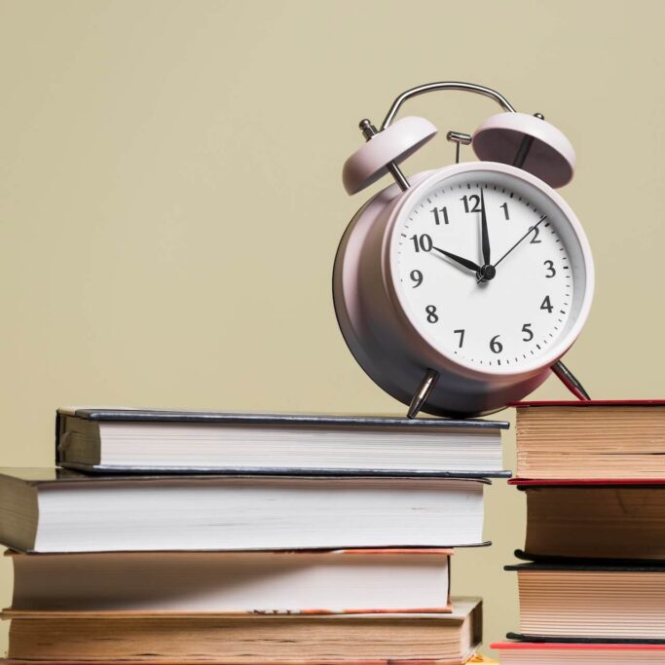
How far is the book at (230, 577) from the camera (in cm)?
120.4
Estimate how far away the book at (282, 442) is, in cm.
120.5
